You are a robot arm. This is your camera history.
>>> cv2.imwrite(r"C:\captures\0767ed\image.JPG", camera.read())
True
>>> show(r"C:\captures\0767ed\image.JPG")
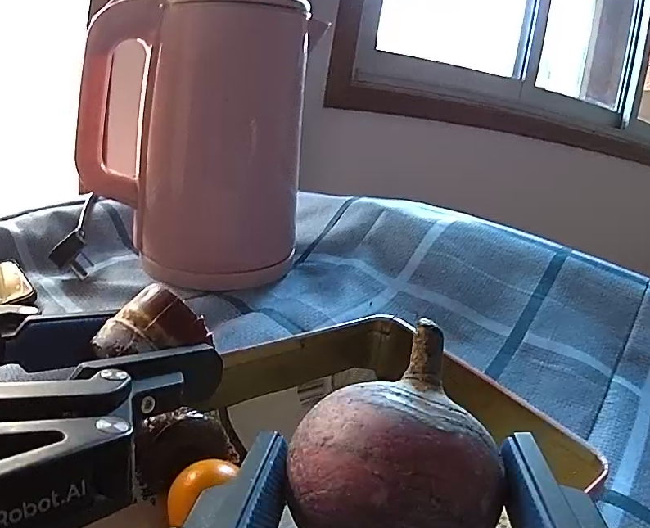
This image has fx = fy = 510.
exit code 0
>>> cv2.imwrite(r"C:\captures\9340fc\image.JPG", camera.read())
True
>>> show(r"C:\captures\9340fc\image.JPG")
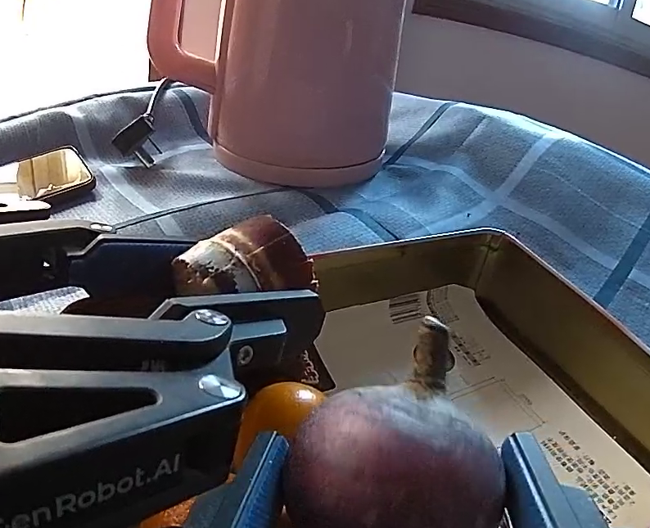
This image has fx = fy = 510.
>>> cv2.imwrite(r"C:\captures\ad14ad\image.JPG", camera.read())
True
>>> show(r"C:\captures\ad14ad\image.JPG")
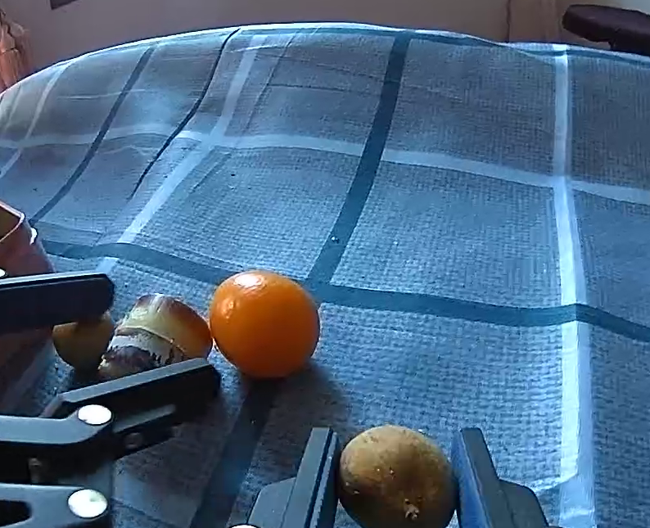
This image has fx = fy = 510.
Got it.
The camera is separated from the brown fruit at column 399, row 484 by 9.6 cm.
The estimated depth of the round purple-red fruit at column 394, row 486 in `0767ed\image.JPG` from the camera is 8.7 cm.
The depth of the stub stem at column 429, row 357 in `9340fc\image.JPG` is 11.8 cm.
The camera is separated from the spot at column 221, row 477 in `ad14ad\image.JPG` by 14.2 cm.
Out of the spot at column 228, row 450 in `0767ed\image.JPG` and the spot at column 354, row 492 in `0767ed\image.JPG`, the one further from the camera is the spot at column 228, row 450 in `0767ed\image.JPG`.
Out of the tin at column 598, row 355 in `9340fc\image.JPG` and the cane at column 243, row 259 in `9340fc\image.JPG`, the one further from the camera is the tin.
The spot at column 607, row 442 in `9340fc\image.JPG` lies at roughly 17.5 cm from the camera.
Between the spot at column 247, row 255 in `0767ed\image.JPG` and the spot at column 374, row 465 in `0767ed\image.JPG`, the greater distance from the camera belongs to the spot at column 247, row 255 in `0767ed\image.JPG`.
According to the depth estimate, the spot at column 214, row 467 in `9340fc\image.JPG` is 7.7 cm from the camera.
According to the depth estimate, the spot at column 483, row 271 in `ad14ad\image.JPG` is 19.8 cm from the camera.
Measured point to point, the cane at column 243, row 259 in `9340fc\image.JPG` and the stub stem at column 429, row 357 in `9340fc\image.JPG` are 5.5 cm apart.
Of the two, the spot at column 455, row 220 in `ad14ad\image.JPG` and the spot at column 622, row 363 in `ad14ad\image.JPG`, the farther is the spot at column 455, row 220 in `ad14ad\image.JPG`.
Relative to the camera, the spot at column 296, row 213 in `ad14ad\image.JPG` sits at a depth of 24.8 cm.
